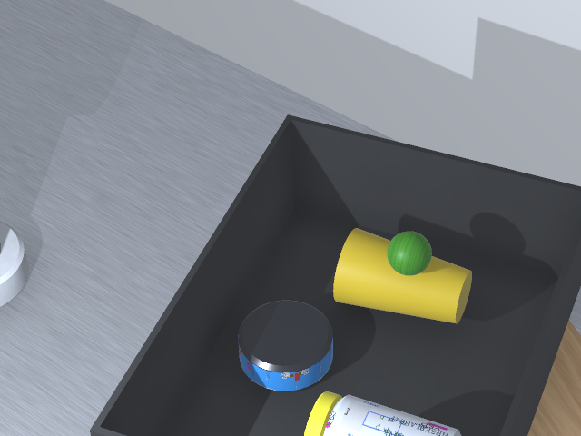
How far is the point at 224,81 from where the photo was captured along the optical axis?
5.161 feet

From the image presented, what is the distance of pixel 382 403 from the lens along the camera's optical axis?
1.239m

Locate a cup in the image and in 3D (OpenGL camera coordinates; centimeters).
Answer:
(394,289), at (9.4, -6.4, -126.8)

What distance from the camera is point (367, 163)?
1337 mm

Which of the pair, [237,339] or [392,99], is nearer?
[237,339]

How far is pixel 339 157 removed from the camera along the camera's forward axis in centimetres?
134.6

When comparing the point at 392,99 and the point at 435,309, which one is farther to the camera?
the point at 392,99

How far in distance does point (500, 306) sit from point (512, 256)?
0.056 metres

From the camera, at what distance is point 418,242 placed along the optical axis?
1.237 metres

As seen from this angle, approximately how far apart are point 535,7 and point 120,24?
1.583ft

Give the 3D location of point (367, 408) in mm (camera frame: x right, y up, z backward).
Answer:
(61, -150, -1110)

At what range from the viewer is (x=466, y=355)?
1276 millimetres

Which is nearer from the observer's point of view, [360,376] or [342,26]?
[360,376]

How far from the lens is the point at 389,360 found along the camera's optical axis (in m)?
1.275

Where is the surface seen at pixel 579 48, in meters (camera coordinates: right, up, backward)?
(0.329, 0.193, -1.601)

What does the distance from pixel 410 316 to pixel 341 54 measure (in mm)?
640

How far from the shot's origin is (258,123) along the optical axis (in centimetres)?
152.0

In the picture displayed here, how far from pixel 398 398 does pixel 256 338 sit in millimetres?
137
